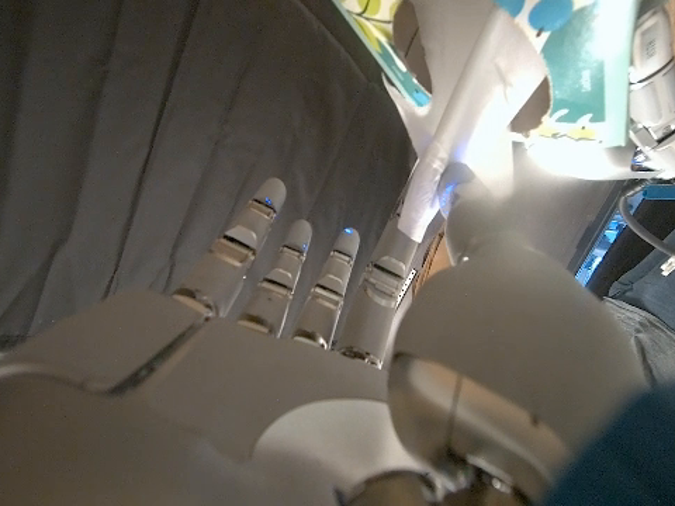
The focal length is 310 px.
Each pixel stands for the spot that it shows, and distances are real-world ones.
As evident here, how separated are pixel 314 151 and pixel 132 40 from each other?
390 mm

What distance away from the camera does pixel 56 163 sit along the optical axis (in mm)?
529

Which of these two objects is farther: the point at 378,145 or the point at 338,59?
the point at 378,145

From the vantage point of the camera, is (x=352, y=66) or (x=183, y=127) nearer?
(x=183, y=127)

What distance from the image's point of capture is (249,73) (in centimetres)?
65.0

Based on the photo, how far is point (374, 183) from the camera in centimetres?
97.2

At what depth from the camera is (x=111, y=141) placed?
0.560 m

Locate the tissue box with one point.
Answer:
(589, 78)

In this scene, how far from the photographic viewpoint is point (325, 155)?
0.826m

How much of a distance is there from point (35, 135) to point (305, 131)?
0.475 meters

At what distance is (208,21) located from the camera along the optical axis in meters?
0.579

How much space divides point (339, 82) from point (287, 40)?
15.4cm

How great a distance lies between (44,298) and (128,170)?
10.15 inches

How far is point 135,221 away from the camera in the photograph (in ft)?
2.053

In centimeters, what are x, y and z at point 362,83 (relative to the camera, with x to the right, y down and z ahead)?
(6.6, -40.0, 81.9)

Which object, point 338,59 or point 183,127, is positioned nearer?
point 183,127

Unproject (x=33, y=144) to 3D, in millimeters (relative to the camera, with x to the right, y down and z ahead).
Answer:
(-457, -151, 505)

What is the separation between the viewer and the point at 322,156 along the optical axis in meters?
0.823
